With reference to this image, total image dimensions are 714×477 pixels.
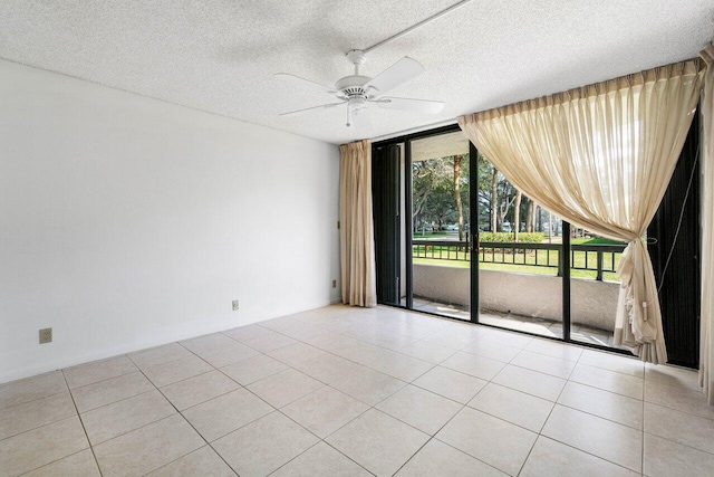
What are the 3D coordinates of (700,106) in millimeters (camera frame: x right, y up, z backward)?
(2690, 1032, -2516)

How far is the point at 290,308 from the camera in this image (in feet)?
14.5

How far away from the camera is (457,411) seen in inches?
80.5

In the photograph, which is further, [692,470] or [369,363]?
[369,363]

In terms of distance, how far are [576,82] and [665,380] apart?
8.22 ft

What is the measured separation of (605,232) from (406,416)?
238cm

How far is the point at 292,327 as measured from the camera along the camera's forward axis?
3.79 m

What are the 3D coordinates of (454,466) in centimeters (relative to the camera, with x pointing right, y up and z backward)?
(48, -112, -158)

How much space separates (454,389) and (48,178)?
3619 millimetres

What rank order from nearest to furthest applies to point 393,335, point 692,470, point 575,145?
point 692,470, point 575,145, point 393,335

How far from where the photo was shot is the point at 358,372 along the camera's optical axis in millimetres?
2613

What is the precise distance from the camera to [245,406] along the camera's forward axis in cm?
214

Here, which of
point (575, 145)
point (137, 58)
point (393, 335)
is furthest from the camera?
point (393, 335)

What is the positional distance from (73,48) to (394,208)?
362 cm

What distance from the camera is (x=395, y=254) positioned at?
4.68 metres

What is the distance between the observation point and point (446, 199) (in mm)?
4398

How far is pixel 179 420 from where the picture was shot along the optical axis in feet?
6.48

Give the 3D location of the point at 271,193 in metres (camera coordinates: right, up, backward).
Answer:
(-1.11, 0.58, -4.18)

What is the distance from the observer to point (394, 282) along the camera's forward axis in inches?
186

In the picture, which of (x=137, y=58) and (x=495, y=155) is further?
(x=495, y=155)

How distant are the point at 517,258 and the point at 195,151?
406cm

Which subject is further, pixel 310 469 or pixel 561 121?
pixel 561 121

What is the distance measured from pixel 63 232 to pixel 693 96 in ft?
16.9
